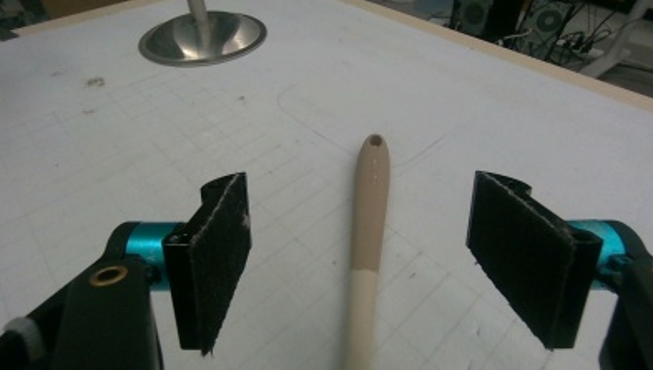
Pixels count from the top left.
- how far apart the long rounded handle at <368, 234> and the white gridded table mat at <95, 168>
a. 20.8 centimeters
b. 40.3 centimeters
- a. 20.8 centimeters
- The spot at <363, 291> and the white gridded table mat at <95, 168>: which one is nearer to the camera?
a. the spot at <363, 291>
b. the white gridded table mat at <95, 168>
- a. the spot at <363, 291>
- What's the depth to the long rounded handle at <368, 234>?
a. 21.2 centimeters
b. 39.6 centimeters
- a. 21.2 centimeters
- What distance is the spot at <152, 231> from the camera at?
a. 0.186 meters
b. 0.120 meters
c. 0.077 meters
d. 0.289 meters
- c. 0.077 meters
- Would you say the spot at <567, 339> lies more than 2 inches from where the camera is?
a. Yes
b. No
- a. Yes
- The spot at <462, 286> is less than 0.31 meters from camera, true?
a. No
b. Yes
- b. Yes
